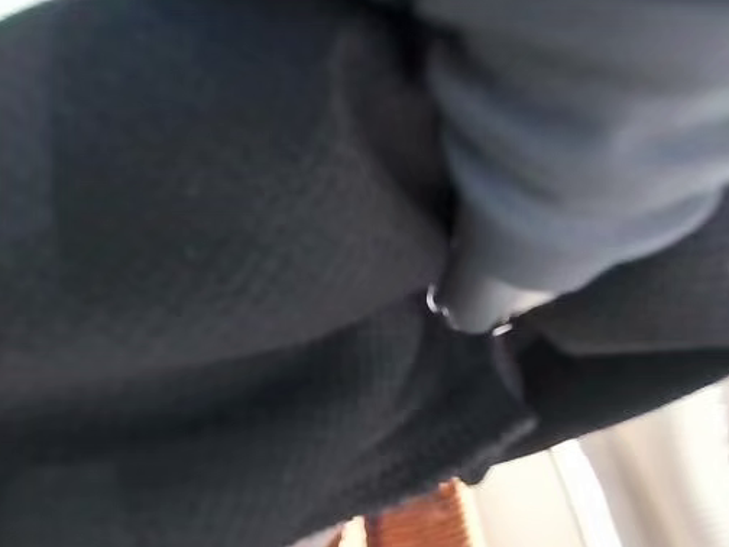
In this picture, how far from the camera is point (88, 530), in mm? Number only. 67
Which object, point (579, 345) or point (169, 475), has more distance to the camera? point (579, 345)
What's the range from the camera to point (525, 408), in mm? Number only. 109
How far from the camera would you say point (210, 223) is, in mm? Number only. 62
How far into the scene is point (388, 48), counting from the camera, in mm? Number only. 69
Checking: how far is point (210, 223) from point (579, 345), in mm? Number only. 93
